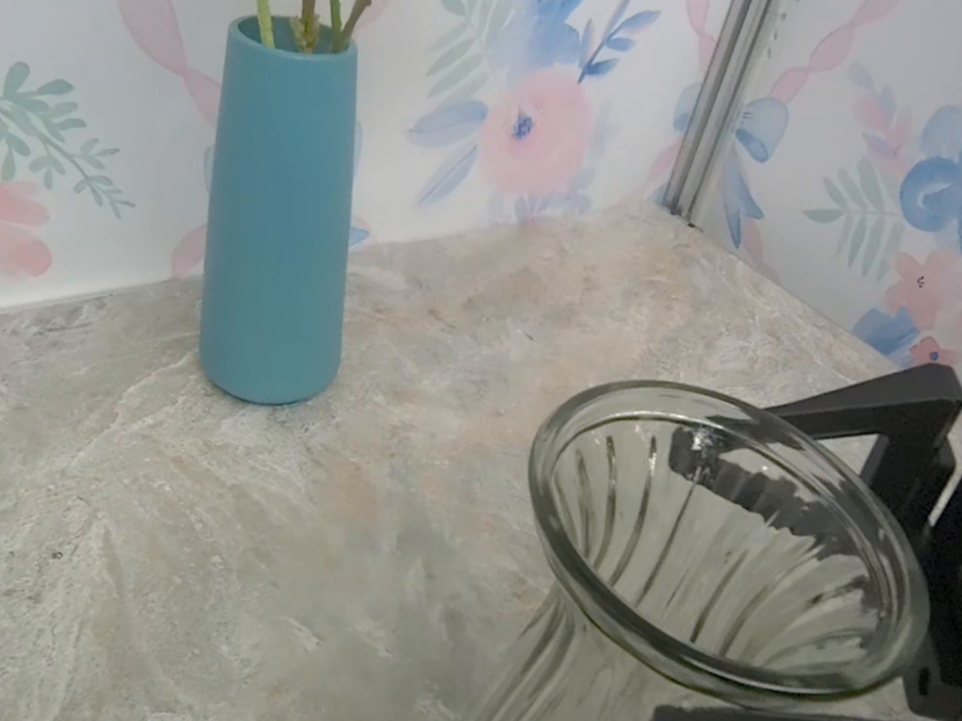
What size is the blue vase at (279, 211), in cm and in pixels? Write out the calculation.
Actual size ~ 21.4 cm
Endpoints: (265, 403), (292, 38)
Apparent size = sqrt((292 - 265)**2 + (403 - 38)**2) = 366 px
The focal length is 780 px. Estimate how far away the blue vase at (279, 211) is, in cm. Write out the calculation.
Depth = focal length * actual size / apparent size = 780 * 21.4 / 366 = 45.6 cm
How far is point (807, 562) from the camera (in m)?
0.21
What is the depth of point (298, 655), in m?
0.39
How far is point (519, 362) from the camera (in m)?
0.61
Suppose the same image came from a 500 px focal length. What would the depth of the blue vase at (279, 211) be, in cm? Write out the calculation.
Depth = focal length * actual size / apparent size = 500 * 21.4 / 366 = 29.2 cm
